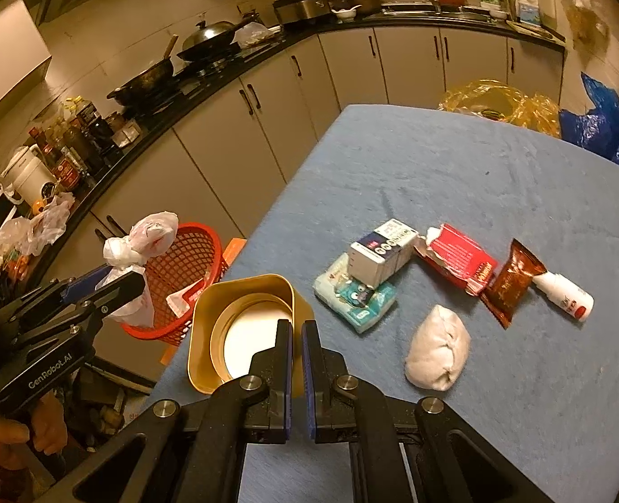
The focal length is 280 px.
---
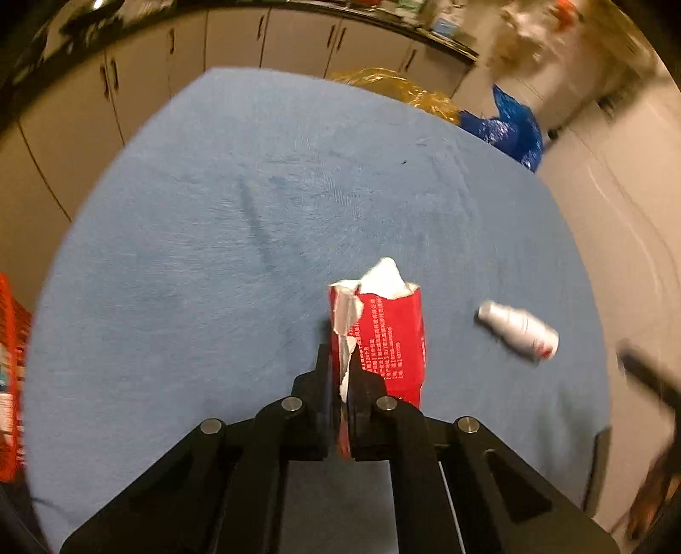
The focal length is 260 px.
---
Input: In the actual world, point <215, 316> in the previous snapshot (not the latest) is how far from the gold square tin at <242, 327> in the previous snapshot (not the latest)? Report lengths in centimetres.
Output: 1.8 centimeters
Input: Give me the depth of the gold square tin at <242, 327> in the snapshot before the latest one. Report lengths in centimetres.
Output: 15.5 centimeters
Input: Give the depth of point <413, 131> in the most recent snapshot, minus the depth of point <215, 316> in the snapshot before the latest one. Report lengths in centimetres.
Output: 14.6 centimeters
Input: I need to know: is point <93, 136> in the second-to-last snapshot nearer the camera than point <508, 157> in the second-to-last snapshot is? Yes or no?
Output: no
